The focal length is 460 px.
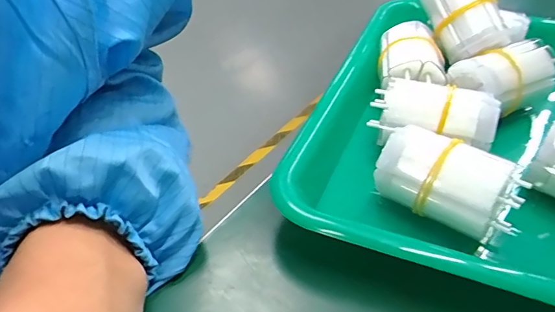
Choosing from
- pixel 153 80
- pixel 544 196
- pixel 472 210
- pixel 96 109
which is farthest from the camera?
pixel 153 80

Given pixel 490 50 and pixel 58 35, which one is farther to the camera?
pixel 490 50

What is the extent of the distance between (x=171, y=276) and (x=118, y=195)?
0.046 meters

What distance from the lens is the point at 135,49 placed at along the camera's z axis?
9.11 inches

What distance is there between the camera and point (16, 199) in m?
0.171

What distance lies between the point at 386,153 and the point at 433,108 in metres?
0.042

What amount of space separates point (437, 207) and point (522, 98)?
11.3cm

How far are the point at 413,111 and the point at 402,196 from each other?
49 millimetres

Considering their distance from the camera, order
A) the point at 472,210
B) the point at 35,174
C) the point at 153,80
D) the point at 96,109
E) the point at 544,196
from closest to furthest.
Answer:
the point at 35,174 < the point at 472,210 < the point at 544,196 < the point at 96,109 < the point at 153,80

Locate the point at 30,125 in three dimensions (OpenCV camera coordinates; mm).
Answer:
(-102, -13, 190)

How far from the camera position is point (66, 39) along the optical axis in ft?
0.603

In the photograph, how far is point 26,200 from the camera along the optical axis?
0.566ft

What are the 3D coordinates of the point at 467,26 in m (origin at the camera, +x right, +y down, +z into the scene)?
(0.117, -0.080, 0.281)

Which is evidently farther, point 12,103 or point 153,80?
point 153,80

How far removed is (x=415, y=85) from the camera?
255 millimetres

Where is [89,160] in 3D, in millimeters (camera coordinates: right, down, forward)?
(-73, 2, 179)

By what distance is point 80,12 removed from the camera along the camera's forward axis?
0.604 feet

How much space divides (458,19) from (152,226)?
21.7cm

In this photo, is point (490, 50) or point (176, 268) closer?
point (176, 268)

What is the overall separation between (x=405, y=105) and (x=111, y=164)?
0.151m

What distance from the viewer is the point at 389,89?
25.4 cm

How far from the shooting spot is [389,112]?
250 millimetres

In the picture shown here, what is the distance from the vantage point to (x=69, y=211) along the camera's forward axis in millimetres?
177
